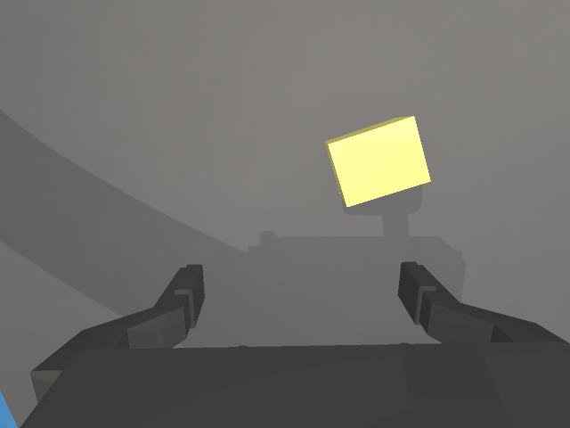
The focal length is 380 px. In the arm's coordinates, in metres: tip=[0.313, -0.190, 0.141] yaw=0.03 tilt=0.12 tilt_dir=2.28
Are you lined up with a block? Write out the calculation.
Block: at (378, 160)
Where the gripper would land: (303, 215)
Offset right in the picture ≈ 0.039 m
Offset up in the picture ≈ 0.039 m
Picture right, in the arm's axes = (cos(yaw), sin(yaw)) = (cos(0.03), sin(0.03)) = (1.000, 0.030)
Picture up, in the arm's axes = (-sin(yaw), cos(yaw)) = (-0.030, 1.000)
Move = offset right · picture right + offset up · picture up = 0.039 · (1.000, 0.030) + 0.039 · (-0.030, 1.000) = (0.038, 0.040) m
Target = tip + move = (0.313, -0.190) + (0.038, 0.040) = (0.351, -0.150) m
Distance to move = √(0.038² + 0.040²) = 0.055 m
Lined up (within 0.02 m)? 0.055 ≥ 0.02, so no
